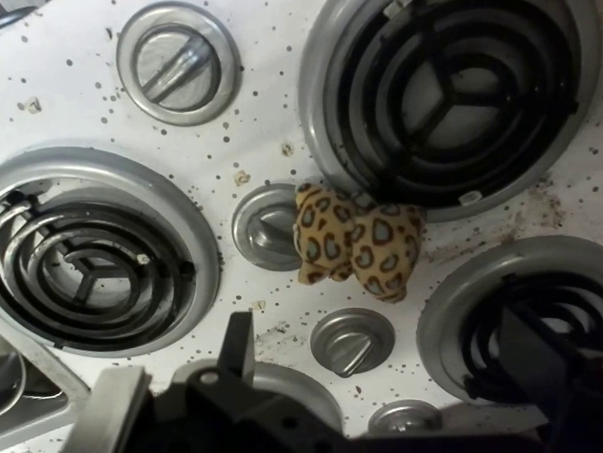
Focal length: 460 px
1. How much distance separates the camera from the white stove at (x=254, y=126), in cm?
22.8
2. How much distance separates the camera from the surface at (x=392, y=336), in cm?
29.6
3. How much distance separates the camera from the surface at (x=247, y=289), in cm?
28.1
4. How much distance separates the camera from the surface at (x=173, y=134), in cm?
22.8
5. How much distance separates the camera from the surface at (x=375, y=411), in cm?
34.7
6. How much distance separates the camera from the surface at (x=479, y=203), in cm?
23.0
